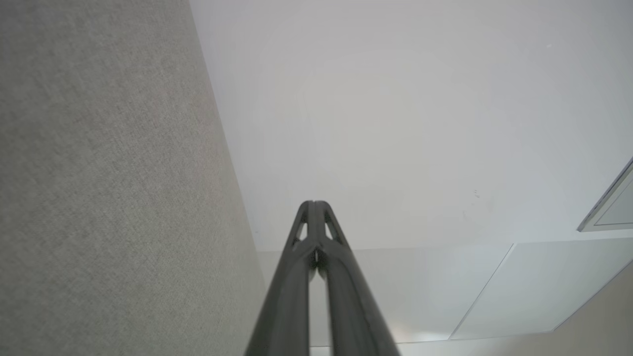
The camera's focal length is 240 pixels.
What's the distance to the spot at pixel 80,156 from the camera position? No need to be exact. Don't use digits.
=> Fifteen centimetres.
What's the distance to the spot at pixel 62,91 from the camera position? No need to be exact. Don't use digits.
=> Fourteen centimetres.
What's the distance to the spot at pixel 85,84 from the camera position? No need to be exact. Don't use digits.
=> Sixteen centimetres.
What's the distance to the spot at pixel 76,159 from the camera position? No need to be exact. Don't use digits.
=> Fifteen centimetres.
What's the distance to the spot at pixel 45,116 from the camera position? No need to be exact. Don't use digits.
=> Thirteen centimetres.
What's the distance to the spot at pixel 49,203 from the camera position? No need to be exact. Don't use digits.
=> Thirteen centimetres.
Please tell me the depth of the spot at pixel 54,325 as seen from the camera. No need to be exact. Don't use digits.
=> Thirteen centimetres.
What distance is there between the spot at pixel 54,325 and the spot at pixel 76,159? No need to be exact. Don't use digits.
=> Ten centimetres.
